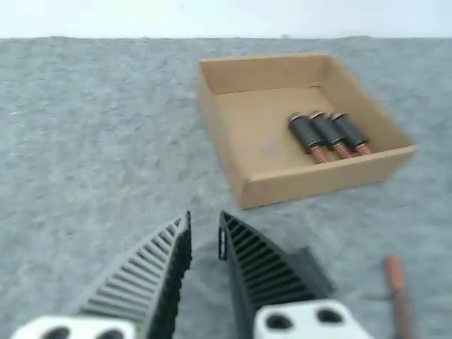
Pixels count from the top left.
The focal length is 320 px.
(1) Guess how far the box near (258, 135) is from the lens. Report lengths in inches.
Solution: About 10.7 inches
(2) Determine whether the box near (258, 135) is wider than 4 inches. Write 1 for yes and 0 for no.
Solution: 1
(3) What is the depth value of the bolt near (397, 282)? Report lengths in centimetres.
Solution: About 19.7 centimetres
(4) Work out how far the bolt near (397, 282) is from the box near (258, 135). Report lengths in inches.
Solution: About 5.8 inches
